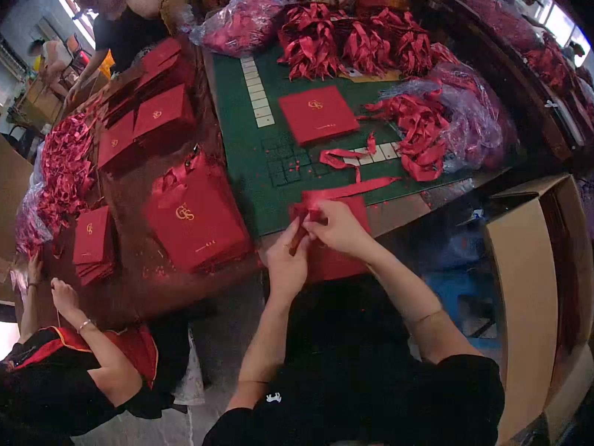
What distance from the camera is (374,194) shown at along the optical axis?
421mm

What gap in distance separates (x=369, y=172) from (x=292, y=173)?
0.15 metres

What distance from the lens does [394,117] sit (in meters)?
0.46

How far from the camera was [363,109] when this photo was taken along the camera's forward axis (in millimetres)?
466

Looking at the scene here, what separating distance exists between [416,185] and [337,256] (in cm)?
23.0

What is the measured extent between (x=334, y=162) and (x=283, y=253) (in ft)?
0.70

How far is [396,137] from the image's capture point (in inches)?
17.75

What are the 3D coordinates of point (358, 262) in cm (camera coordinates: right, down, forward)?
(10.2, 6.5, 36.9)

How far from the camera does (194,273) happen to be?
0.42m

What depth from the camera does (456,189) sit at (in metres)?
0.42

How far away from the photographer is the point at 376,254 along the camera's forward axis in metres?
0.32

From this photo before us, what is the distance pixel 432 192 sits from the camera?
418mm

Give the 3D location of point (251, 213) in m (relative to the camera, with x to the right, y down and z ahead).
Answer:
(-0.087, -0.017, 0.429)

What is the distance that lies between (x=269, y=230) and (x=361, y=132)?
0.936ft

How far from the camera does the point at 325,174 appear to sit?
438mm

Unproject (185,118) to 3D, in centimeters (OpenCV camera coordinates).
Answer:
(-28.3, -26.7, 48.7)
